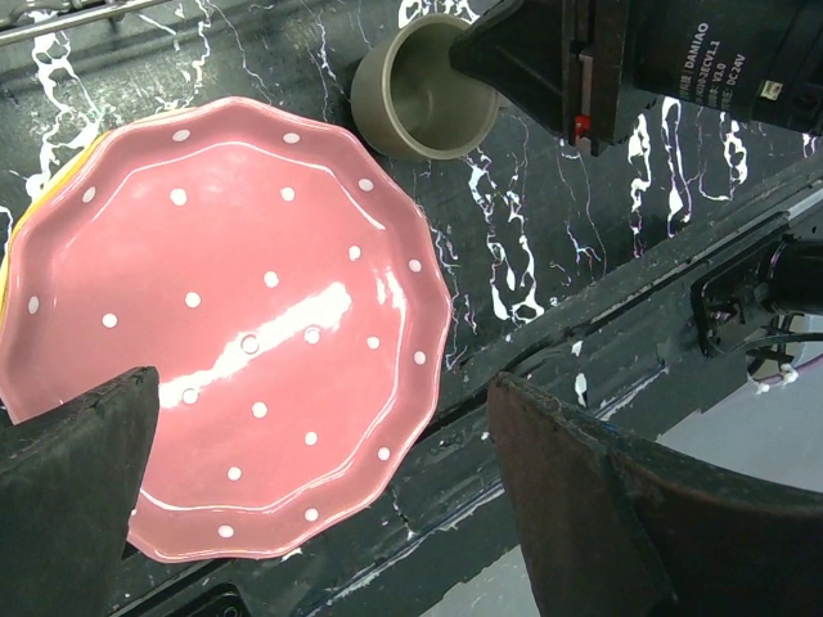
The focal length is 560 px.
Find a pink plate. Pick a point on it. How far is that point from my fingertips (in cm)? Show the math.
Where the fingertips would meet: pixel (320, 380), depth ≈ 14.9 cm
Pink plate: pixel (224, 262), depth ≈ 24.1 cm
Forward = object depth − fingertip depth = 24.1 − 14.9 = 9.2 cm
Right of the fingertips ≈ -4.3 cm
Down from the fingertips ≈ -4.0 cm
Total distance = √(forward² + right² + down²) = √(9.2² + (-4.3)² + (-4.0)²) = 10.9 cm
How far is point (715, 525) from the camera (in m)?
0.062
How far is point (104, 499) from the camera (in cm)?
11.4
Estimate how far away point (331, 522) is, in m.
0.260
